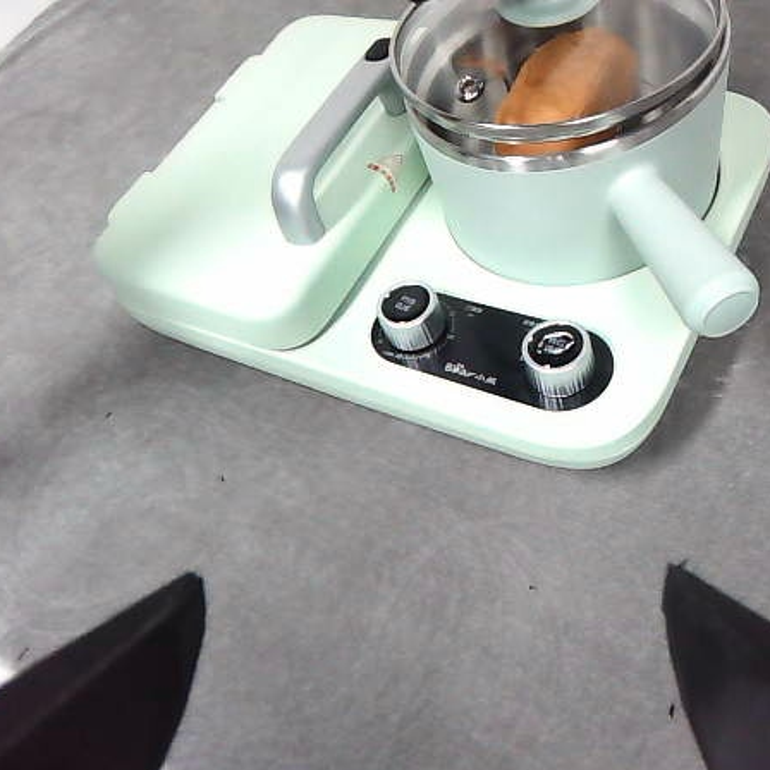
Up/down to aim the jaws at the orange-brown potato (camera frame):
up
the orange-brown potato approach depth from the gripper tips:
0.300 metres
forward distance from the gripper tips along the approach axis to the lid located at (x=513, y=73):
0.314 metres
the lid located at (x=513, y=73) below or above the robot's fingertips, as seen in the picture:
above
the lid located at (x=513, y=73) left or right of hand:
right
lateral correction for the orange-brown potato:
0.069 metres right
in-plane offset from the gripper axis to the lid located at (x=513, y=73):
0.039 metres right, 0.088 metres up
